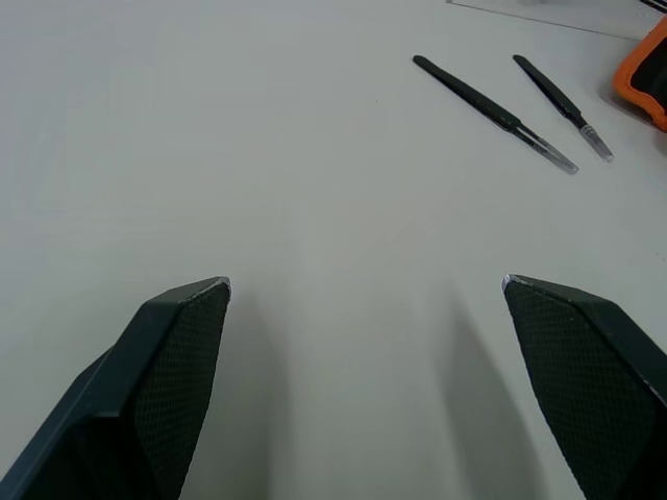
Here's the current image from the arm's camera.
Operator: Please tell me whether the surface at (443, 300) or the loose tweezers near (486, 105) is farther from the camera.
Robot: The loose tweezers near (486, 105).
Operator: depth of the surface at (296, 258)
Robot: 126 millimeters.
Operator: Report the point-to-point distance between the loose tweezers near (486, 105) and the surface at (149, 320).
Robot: 193 millimeters.
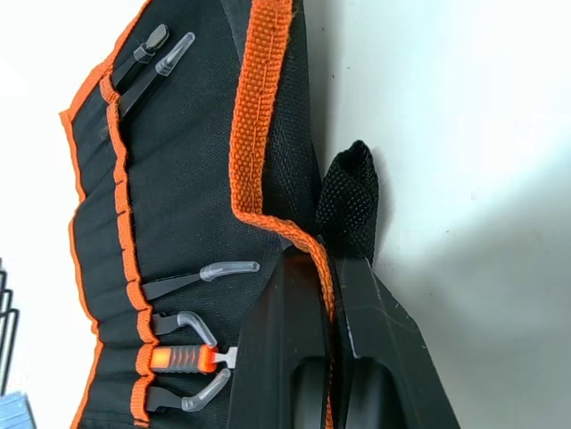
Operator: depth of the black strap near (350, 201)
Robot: 87 millimeters.
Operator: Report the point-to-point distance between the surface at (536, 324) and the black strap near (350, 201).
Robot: 47 millimeters.
